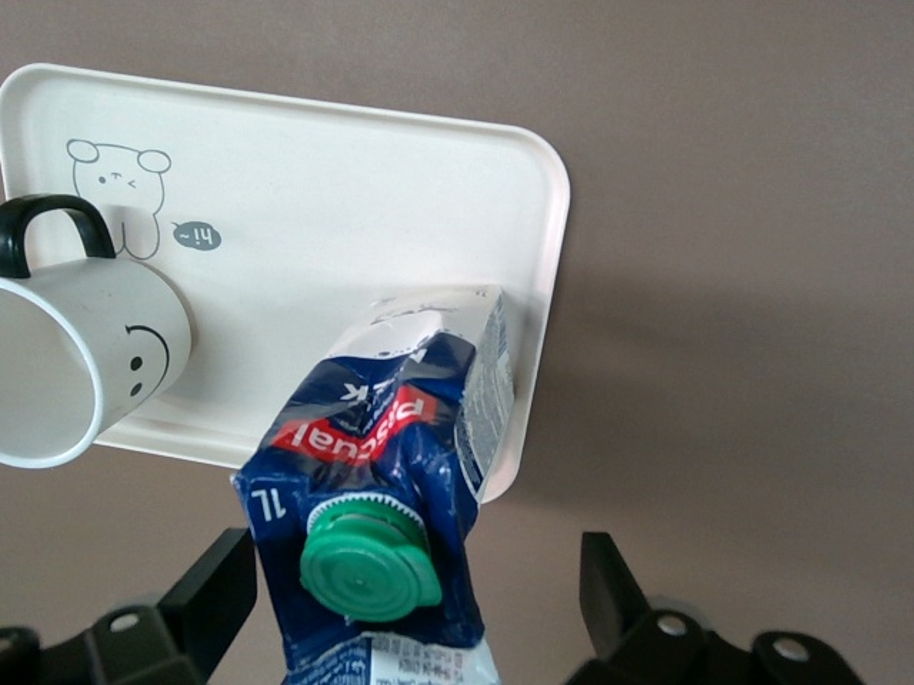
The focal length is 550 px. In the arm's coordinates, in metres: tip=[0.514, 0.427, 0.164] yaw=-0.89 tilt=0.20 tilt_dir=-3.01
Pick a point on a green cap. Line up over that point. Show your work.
Green cap: at (366, 567)
Spot straight below the gripper: (424, 545)
Error right in the image ≈ -0.009 m
Error up in the image ≈ 0.016 m, ignoring height (the point only appears below the landing spot because of the viewpoint)
Image right, in the arm's axes = (cos(yaw), sin(yaw)) = (cos(-0.89), sin(-0.89)) = (0.629, -0.777)
Image up, in the arm's axes = (-sin(yaw), cos(yaw)) = (0.777, 0.629)
Move = error right × image right + error up × image up = -0.009 × (0.629, -0.777) + 0.016 × (0.777, 0.629) = (0.007, 0.017) m
Target = tip + move = (0.514, 0.427) + (0.007, 0.017) = (0.521, 0.444) m
Length of the move = √(0.007² + 0.017²) = 0.018 m
Lined up already (within 0.02 m)? 0.018 < 0.02, so yes
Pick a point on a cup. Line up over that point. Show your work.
Cup: at (93, 327)
Spot straight below the gripper: (424, 545)
Error right in the image ≈ -0.168 m
Error up in the image ≈ 0.042 m
Image right, in the arm's axes = (cos(yaw), sin(yaw)) = (cos(-0.89), sin(-0.89)) = (0.629, -0.777)
Image up, in the arm's axes = (-sin(yaw), cos(yaw)) = (0.777, 0.629)
Move = error right × image right + error up × image up = -0.168 × (0.629, -0.777) + 0.042 × (0.777, 0.629) = (-0.073, 0.157) m
Target = tip + move = (0.514, 0.427) + (-0.073, 0.157) = (0.441, 0.584) m
Length of the move = √((-0.073)² + 0.157²) = 0.173 m
Lined up already (within 0.02 m)? 0.173 ≥ 0.02, so no
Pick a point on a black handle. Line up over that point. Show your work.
Black handle: at (17, 213)
Spot straight below the gripper: (424, 545)
Error right in the image ≈ -0.198 m
Error up in the image ≈ 0.094 m
Image right, in the arm's axes = (cos(yaw), sin(yaw)) = (cos(-0.89), sin(-0.89)) = (0.629, -0.777)
Image up, in the arm's axes = (-sin(yaw), cos(yaw)) = (0.777, 0.629)
Move = error right × image right + error up × image up = -0.198 × (0.629, -0.777) + 0.094 × (0.777, 0.629) = (-0.052, 0.213) m
Target = tip + move = (0.514, 0.427) + (-0.052, 0.213) = (0.462, 0.640) m
Length of the move = √((-0.052)² + 0.213²) = 0.219 m
Lined up already (within 0.02 m)? 0.219 ≥ 0.02, so no
